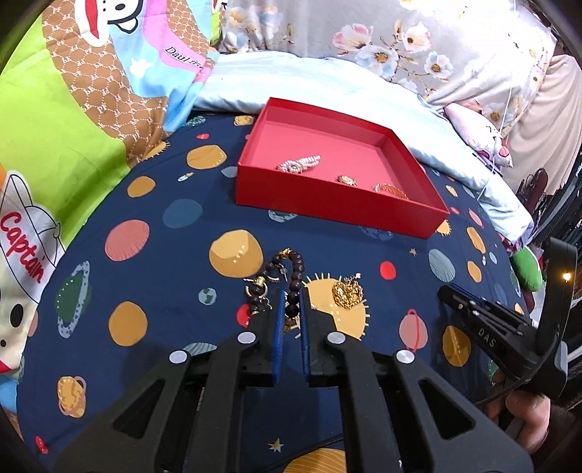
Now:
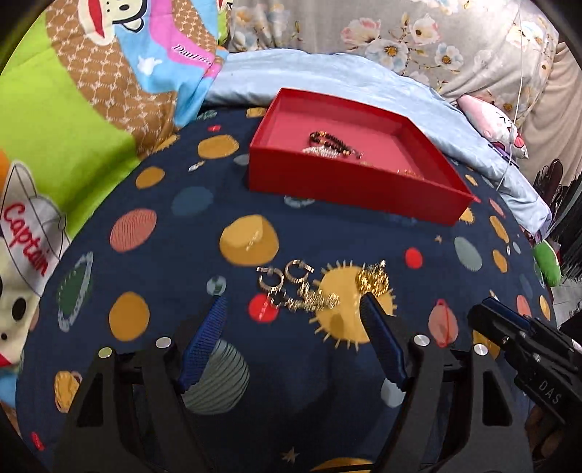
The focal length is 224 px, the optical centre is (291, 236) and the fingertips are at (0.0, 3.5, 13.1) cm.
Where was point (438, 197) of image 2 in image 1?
[414, 212]
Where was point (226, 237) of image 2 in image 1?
[215, 250]
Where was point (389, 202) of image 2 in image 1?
[367, 217]
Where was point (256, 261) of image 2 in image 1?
[242, 273]
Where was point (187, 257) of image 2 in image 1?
[180, 268]
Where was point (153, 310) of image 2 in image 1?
[150, 318]
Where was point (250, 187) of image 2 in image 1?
[236, 201]
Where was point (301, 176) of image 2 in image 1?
[284, 193]
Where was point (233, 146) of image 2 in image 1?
[221, 156]
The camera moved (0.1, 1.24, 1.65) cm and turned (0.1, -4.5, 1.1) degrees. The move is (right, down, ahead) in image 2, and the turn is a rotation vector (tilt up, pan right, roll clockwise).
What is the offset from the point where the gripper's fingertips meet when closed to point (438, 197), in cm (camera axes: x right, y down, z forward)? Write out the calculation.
In image 1: (414, 212)
Lens distortion: too large to triangulate
Estimated depth ≈ 18.9 cm
Right of the camera ≈ 14.8 cm
Down from the camera ≈ -4.0 cm
Offset = (right, down, depth) − fingertips = (14.8, -4.0, 18.9) − (0.0, 3.5, 13.1) = (14.8, -7.5, 5.8) cm
If I closed now, would that point be between the fingertips? no
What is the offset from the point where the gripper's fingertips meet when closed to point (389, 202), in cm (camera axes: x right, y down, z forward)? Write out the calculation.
In image 1: (367, 217)
Lens distortion: too large to triangulate
Estimated depth ≈ 20.3 cm
Right of the camera ≈ 9.6 cm
Down from the camera ≈ -3.3 cm
Offset = (right, down, depth) − fingertips = (9.6, -3.3, 20.3) − (0.0, 3.5, 13.1) = (9.6, -6.8, 7.2) cm
If I closed now, would that point be between the fingertips? no
